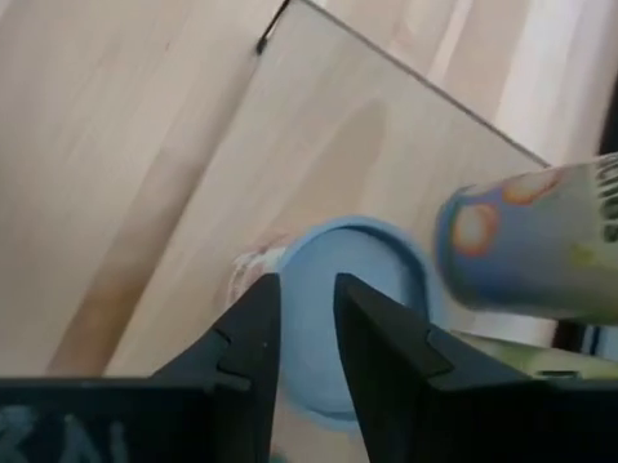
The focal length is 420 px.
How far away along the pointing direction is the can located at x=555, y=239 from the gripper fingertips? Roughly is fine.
Around 0.04 metres
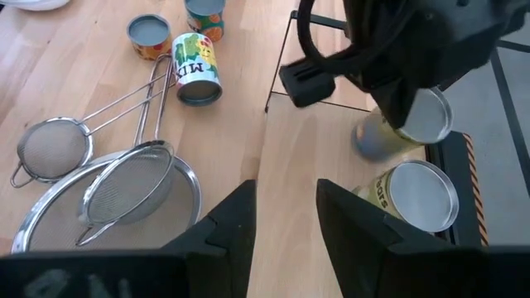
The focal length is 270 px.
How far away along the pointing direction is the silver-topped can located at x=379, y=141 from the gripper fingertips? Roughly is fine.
Around 0.19 metres
